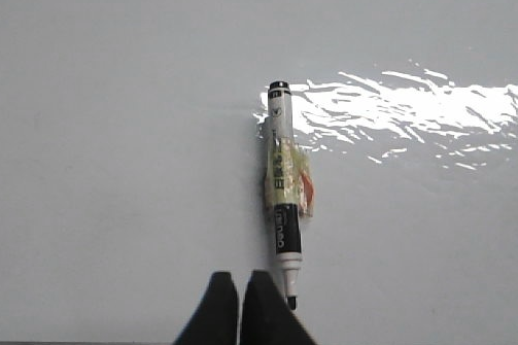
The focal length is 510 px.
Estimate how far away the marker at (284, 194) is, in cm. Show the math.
Real size ≈ 13.5 cm
Edge pixels: (273, 82), (296, 306)
Size in the image = sqrt((296 - 273)^2 + (306 - 82)^2) = 225 px
Depth = focal length * real size / size in the image = 510 * 13.5 / 225 = 30.6 cm
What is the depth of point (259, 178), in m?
0.324
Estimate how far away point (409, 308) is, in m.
0.298
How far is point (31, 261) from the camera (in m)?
0.298
